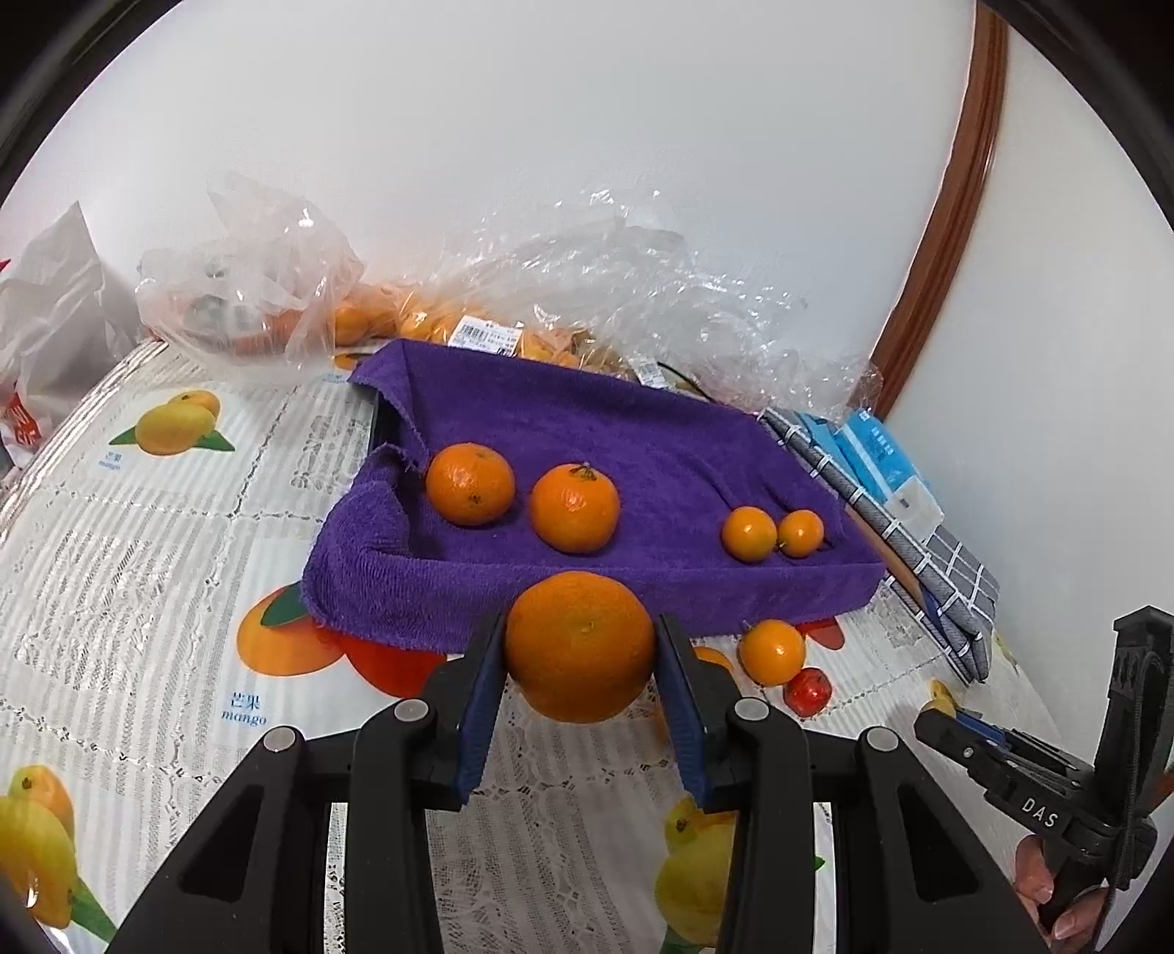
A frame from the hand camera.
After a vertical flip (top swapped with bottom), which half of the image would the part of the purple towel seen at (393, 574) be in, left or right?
Left.
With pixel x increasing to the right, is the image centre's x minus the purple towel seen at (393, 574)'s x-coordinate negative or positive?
Positive.
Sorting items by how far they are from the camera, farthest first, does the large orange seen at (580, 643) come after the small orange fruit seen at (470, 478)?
Yes.
